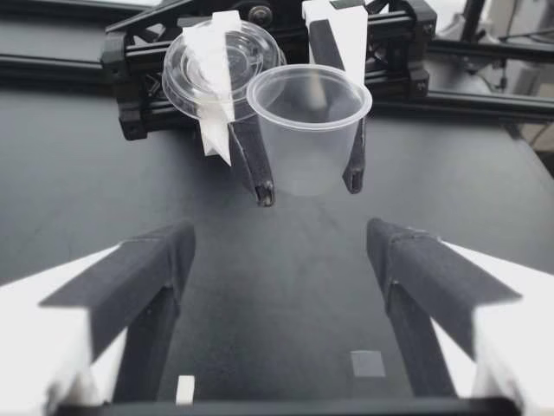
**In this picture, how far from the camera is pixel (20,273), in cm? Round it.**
35 cm

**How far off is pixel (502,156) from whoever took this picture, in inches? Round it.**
21 in

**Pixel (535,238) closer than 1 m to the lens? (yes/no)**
Yes

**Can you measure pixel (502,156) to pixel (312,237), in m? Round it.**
0.23 m

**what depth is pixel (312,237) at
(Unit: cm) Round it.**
41 cm

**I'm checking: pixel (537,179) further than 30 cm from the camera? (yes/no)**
Yes

